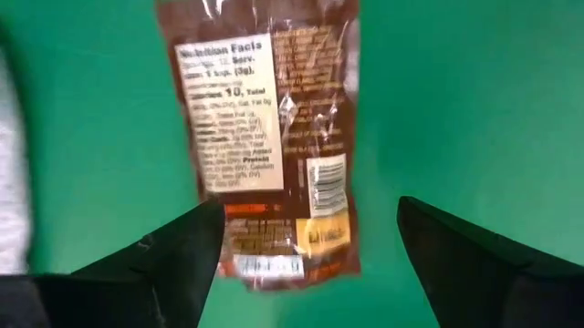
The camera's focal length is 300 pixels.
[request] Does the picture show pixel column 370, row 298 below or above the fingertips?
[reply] In the picture, pixel column 370, row 298 is below the fingertips.
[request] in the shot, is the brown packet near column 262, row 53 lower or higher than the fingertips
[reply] In the shot, the brown packet near column 262, row 53 appears higher than the fingertips.
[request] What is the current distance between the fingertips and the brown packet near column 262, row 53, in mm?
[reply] My estimate: 65 mm.
